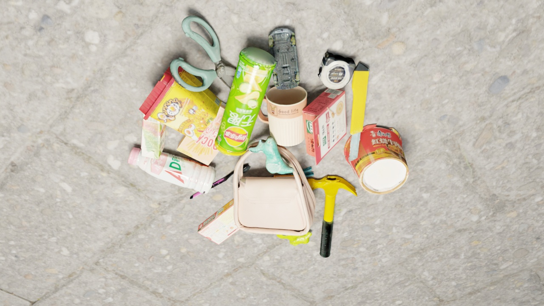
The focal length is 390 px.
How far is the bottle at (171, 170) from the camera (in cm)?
91.0
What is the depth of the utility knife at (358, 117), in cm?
82.9
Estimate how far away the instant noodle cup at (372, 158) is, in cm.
89.2
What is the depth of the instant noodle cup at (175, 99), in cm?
76.7
